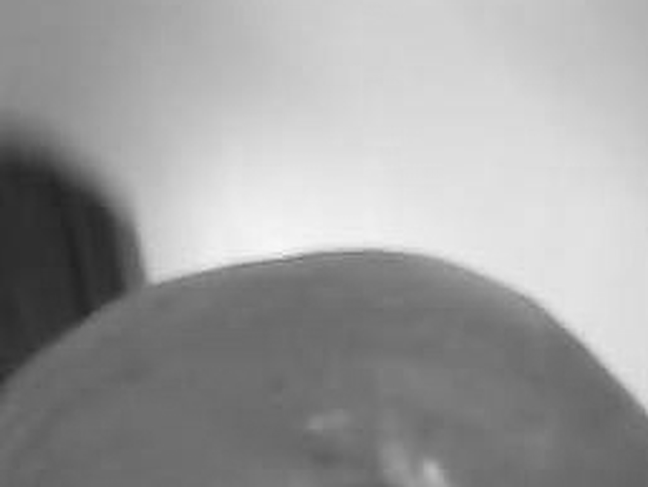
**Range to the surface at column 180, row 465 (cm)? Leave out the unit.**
8.9

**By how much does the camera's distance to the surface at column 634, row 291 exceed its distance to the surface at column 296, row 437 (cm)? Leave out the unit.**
17.4

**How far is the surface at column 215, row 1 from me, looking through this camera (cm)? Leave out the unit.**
29.1

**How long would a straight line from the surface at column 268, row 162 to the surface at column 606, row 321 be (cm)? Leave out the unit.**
9.1

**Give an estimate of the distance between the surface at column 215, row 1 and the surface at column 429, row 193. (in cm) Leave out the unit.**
7.4

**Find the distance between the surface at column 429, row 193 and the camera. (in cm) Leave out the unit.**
27.5

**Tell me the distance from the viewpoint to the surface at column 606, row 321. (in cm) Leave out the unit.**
26.4

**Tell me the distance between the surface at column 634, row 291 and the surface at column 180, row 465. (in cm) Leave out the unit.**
19.4

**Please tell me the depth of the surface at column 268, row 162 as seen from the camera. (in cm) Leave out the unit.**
28.4

